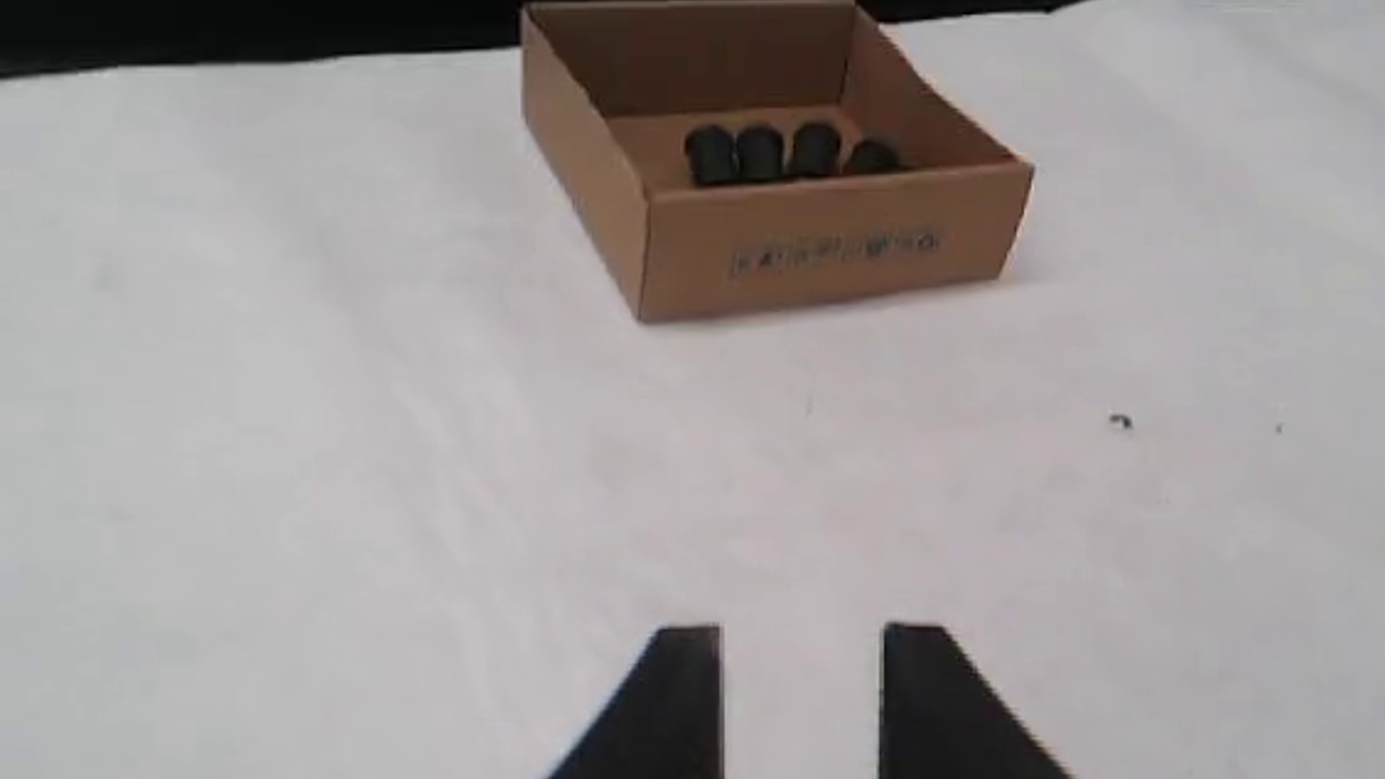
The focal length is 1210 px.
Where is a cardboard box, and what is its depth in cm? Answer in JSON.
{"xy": [823, 256], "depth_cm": 41.1}
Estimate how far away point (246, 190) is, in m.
0.444
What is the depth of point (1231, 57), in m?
0.672
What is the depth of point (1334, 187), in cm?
57.4
